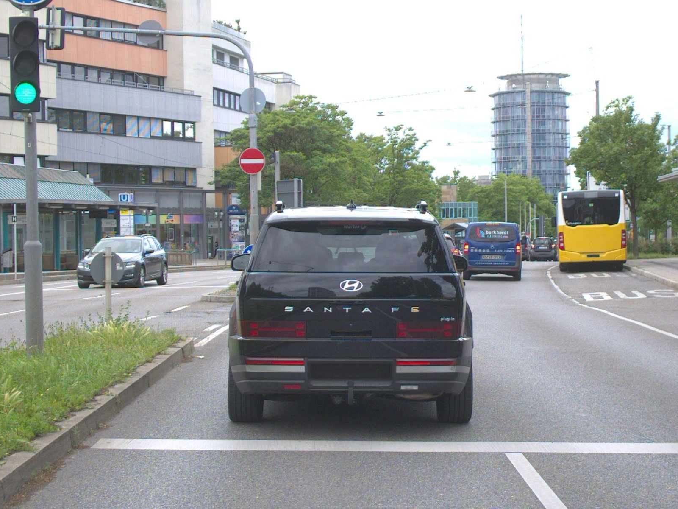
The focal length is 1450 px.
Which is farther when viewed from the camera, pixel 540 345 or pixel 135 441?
pixel 540 345

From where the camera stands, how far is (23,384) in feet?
34.3

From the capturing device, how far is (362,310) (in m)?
10.0

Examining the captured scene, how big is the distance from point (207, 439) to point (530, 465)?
2483 millimetres

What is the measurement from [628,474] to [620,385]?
5525 millimetres

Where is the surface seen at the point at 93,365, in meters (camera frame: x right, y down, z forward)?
(-2.13, 0.96, 12.68)

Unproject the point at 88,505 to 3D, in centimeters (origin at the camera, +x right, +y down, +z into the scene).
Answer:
(-140, 140, 815)

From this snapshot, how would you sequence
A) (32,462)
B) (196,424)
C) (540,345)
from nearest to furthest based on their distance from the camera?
(32,462) < (196,424) < (540,345)

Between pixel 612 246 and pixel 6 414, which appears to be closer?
pixel 6 414

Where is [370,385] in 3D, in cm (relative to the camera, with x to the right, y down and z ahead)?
(22, 90, 1007)

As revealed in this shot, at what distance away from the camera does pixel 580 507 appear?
8118 millimetres

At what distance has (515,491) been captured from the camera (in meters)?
8.60

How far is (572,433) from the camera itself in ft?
36.3

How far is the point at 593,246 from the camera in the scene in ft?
178

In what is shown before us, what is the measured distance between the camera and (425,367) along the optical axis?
32.7 ft

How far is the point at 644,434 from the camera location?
1108cm

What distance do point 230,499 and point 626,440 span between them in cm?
371

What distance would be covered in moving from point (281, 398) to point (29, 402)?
1872mm

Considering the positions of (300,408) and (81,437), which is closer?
(81,437)

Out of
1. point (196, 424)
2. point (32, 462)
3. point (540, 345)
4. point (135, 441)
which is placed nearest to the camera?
point (32, 462)

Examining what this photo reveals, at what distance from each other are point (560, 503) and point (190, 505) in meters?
2.08

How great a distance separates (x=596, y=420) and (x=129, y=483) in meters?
4.66

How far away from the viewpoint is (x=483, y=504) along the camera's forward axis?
26.6ft
